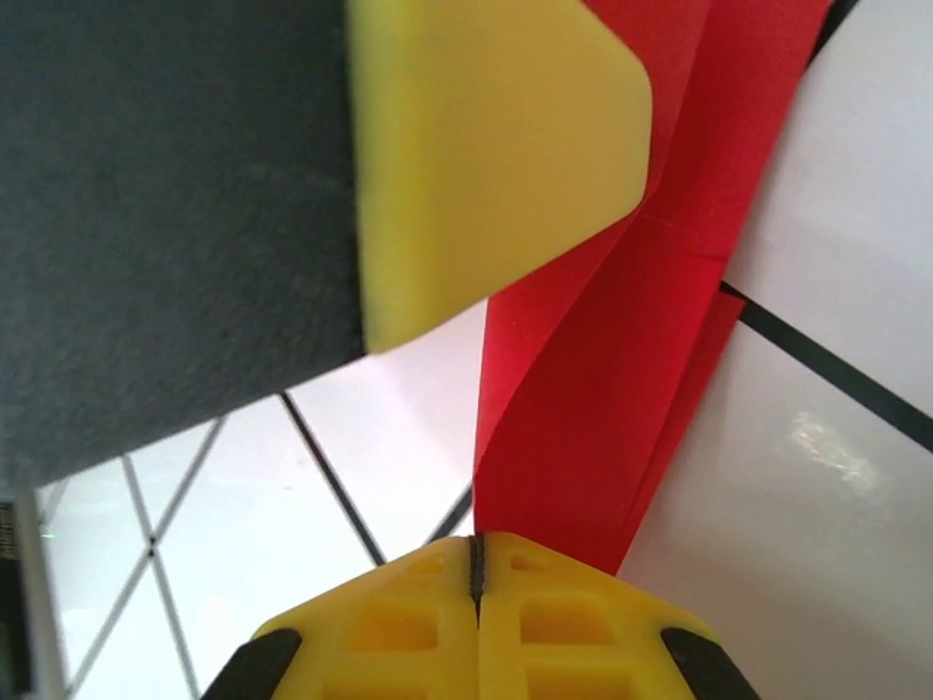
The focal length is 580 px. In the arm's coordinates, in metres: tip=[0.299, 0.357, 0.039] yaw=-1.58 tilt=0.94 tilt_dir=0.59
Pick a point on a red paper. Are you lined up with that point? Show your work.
Red paper: pixel (604, 343)
Spot straight below the gripper: (549, 559)
Error right in the image ≈ 0.017 m
Error up in the image ≈ 0.039 m
Image right, in the arm's axes = (cos(yaw), sin(yaw)) = (cos(-1.58), sin(-1.58)) = (-0.009, -1.000)
Image up, in the arm's axes = (-sin(yaw), cos(yaw)) = (1.000, -0.009)
Move = error right × image right + error up × image up = 0.017 × (-0.009, -1.000) + 0.039 × (1.000, -0.009) = (0.039, -0.017) m
Target = tip + move = (0.299, 0.357) + (0.039, -0.017) = (0.338, 0.340) m
Length of the move = √(0.039² + (-0.017)²) = 0.043 m
Lined up (within 0.02 m)? 0.043 ≥ 0.02, so no
